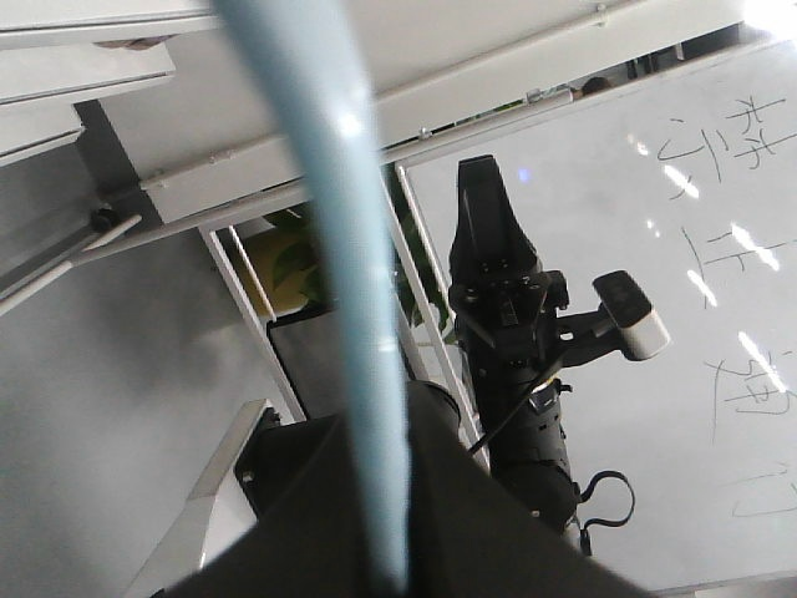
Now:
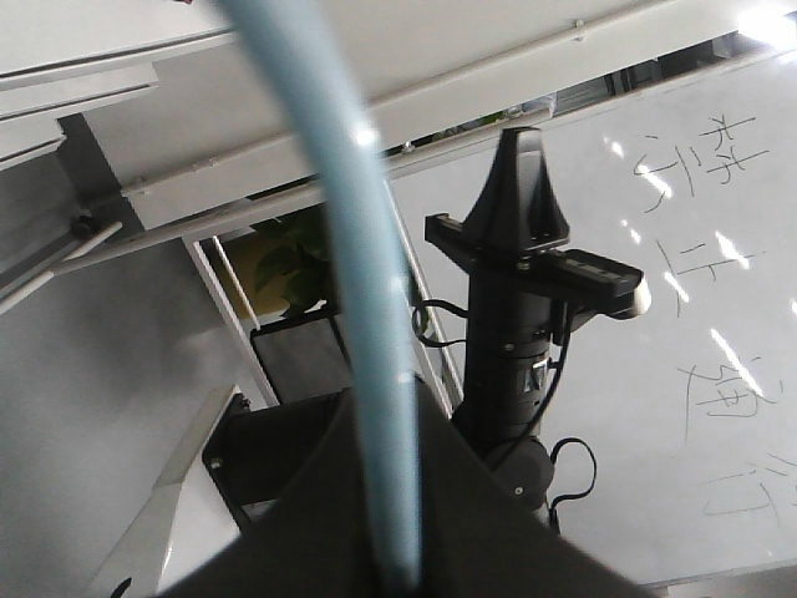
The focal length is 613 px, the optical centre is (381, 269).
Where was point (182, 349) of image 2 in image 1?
[201, 345]
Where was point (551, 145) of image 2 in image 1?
[570, 131]
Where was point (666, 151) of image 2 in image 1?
[692, 135]
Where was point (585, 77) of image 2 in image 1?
[608, 64]
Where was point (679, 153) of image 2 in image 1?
[705, 137]
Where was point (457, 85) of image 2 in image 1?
[476, 73]
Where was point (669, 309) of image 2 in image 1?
[696, 300]
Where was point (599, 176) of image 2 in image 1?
[622, 162]
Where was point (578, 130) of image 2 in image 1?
[599, 114]
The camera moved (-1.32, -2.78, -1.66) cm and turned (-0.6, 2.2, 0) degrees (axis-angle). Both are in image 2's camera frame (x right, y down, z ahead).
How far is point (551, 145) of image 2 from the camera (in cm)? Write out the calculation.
In image 1: (570, 131)
Lens distortion: small
With the camera's turn undone = (570, 131) rotated by (0.6, -2.2, 0) degrees = (545, 126)
Parallax in y = 126 - 145 = -19 px
Pixels from centre = 126 - 269 = -143 px
Depth = (focal length * move down - pixels from centre * move ahead) / parallax = (613 * (-2.78) - (-143) * (-1.66)) / (-19) = (-1704.14 - 237.38) / (-19) = -1941.52 / (-19) = 102.2 cm
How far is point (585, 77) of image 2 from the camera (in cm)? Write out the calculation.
In image 1: (608, 64)
Lens distortion: small
With the camera's turn undone = (608, 64) rotated by (0.6, -2.2, 0) degrees = (582, 60)
Parallax in y = 60 - 77 = -17 px
Pixels from centre = 60 - 269 = -209 px
Depth = (focal length * move down - pixels from centre * move ahead) / parallax = (613 * (-2.78) - (-209) * (-1.66)) / (-17) = (-1704.14 - 346.94) / (-17) = -2051.08 / (-17) = 120.7 cm
